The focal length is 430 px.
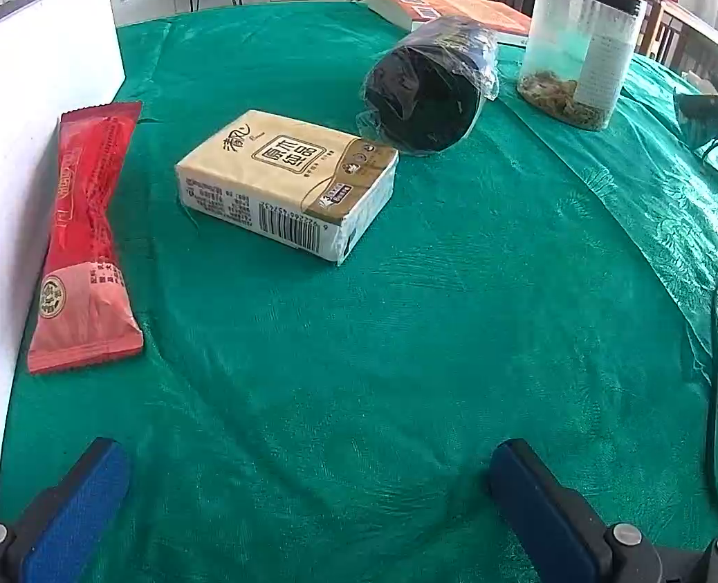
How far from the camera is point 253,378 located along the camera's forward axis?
124 millimetres

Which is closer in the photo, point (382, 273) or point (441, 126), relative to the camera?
point (382, 273)

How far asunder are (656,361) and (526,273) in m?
0.069

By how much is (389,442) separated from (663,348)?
12.9 cm

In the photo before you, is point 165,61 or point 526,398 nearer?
point 526,398

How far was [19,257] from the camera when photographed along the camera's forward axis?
12.8cm

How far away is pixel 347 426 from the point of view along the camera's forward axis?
0.385 feet

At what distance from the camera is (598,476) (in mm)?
112

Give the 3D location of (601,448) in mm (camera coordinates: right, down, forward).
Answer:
(82, 50, 118)

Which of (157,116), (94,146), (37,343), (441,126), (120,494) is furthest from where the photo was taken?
(157,116)

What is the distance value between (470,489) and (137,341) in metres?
0.111

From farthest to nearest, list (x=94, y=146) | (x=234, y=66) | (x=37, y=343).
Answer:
(x=234, y=66), (x=94, y=146), (x=37, y=343)

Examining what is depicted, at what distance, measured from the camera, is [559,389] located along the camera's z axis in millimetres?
132

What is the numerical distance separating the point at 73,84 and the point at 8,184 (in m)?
0.100

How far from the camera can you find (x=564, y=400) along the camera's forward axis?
12.9cm

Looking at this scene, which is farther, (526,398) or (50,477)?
(526,398)

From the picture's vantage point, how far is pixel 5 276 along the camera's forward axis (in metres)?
0.115

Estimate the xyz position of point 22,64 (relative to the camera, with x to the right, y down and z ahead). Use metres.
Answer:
(-0.135, -0.100, 0.118)

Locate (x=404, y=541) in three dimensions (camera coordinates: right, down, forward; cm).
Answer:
(1.3, 6.4, 9.7)

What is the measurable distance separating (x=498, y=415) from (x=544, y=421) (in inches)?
0.65

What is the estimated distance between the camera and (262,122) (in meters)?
0.175

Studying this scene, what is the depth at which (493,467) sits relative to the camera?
10.9 cm

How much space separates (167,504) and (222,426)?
2.8 cm
